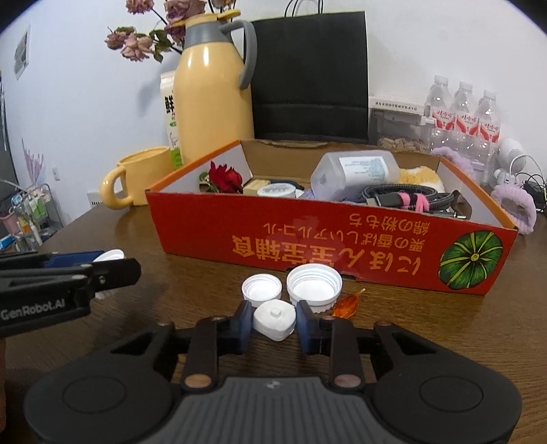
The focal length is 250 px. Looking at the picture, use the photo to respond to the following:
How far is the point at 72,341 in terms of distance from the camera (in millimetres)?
150

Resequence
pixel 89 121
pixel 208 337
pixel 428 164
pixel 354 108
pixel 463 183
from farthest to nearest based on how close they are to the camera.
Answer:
pixel 89 121
pixel 354 108
pixel 428 164
pixel 463 183
pixel 208 337

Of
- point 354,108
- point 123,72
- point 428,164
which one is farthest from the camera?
point 123,72

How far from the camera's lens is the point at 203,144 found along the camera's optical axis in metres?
0.379

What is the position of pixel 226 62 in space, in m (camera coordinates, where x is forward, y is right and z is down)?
(0.322, -0.075, -0.294)

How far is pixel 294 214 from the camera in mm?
179

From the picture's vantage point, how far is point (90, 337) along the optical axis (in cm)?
15.6

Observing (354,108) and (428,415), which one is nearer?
(428,415)

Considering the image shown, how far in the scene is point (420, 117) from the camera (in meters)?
0.342

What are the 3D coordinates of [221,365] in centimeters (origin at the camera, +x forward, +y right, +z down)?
(14.4, -3.3, 7.5)

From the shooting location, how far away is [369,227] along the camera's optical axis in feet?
0.551

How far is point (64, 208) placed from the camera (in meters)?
1.200

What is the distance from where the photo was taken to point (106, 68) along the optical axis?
61.1 cm

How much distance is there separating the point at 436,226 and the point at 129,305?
24.9 cm

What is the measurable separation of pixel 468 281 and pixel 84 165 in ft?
4.508

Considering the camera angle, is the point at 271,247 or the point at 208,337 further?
the point at 271,247

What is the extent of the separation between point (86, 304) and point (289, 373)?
11.8 cm

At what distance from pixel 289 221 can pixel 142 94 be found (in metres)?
0.795

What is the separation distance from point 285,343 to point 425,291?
12.5 cm

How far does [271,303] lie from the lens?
5.65 inches

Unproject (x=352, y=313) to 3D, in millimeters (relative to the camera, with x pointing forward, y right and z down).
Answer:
(165, 53, 46)

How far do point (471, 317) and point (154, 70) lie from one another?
0.910 meters

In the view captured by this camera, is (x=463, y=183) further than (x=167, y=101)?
No
